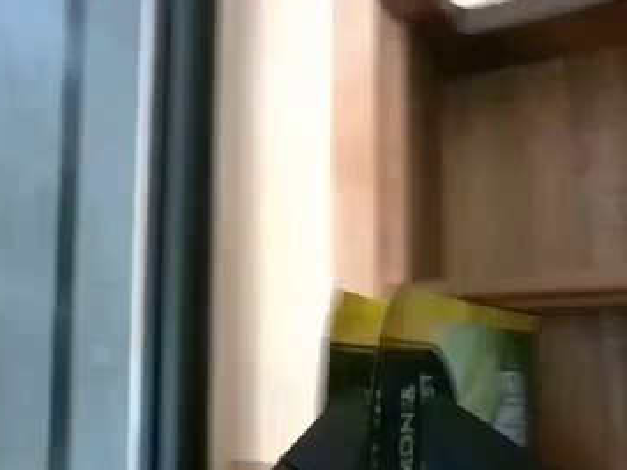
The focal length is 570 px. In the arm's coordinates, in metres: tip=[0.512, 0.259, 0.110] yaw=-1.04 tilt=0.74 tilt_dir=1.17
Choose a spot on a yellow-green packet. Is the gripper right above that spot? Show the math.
Yellow-green packet: pixel (460, 377)
Going straight down, the gripper lands at: (402, 417)
Offset right in the image ~ 0.005 m
Offset up in the image ~ 0.010 m
Image right, in the arm's axes = (cos(yaw), sin(yaw)) = (cos(-1.04), sin(-1.04)) = (0.506, -0.862)
Image up, in the arm's axes = (-sin(yaw), cos(yaw)) = (0.862, 0.506)
Move = offset right * image right + offset up * image up = 0.005 * (0.506, -0.862) + 0.010 * (0.862, 0.506) = (0.011, 0.001) m
Target = tip + move = (0.512, 0.259) + (0.011, 0.001) = (0.523, 0.260) m
Length of the move = sqrt(0.011**2 + 0.001**2) = 0.011 m
Lined up (within 0.02 m)? 0.011 < 0.02, so yes
